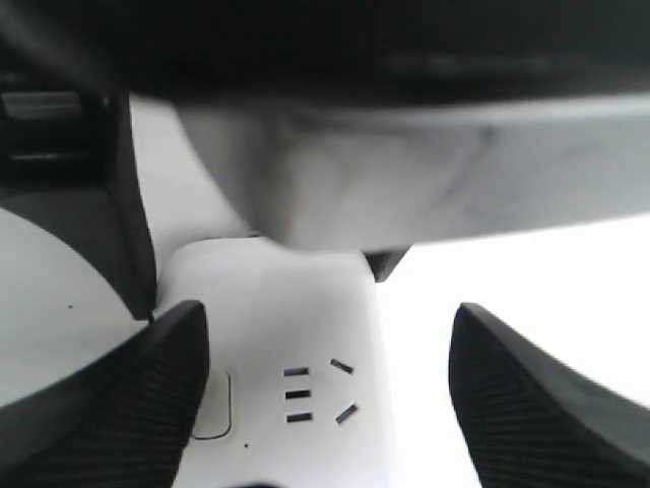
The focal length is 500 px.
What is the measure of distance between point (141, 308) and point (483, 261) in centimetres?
14.1

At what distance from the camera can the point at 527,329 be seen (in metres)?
0.210

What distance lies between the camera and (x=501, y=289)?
214 mm

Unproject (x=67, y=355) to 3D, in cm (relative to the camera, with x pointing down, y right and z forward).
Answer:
(4.4, -8.5, 16.7)

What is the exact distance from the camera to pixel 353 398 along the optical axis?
0.153 meters

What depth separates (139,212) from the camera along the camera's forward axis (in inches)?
5.35

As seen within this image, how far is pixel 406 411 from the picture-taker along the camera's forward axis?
187mm

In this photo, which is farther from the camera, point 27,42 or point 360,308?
point 360,308

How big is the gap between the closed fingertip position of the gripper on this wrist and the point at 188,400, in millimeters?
34

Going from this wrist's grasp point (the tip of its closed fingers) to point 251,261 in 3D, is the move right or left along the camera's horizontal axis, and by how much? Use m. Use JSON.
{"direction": "left", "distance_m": 0.025}

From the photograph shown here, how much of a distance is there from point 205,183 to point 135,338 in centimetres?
11.4

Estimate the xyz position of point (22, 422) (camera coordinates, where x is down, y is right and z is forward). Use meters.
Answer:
(0.026, -0.038, 0.065)

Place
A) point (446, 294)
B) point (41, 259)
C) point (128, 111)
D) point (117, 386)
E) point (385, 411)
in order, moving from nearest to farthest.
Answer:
1. point (117, 386)
2. point (128, 111)
3. point (385, 411)
4. point (41, 259)
5. point (446, 294)

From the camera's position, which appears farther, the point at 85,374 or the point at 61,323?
the point at 61,323

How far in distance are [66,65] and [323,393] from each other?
0.360ft

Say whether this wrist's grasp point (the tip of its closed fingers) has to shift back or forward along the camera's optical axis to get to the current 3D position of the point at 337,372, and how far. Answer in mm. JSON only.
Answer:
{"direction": "forward", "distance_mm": 35}

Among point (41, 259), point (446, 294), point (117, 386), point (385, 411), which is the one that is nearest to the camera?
point (117, 386)

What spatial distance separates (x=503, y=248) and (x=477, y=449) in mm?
133

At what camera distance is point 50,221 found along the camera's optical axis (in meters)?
0.105

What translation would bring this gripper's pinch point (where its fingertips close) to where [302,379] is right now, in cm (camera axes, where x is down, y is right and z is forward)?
(1.4, -0.8, 3.1)

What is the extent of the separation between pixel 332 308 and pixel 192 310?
6.4cm

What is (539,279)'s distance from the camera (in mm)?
220

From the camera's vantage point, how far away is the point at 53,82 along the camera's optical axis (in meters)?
0.098

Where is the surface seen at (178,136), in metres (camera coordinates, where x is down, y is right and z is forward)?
(-0.035, -0.060, 0.206)

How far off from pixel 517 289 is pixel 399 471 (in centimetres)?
10.1

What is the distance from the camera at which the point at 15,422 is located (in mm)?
64

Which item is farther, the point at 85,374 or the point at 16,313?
the point at 16,313
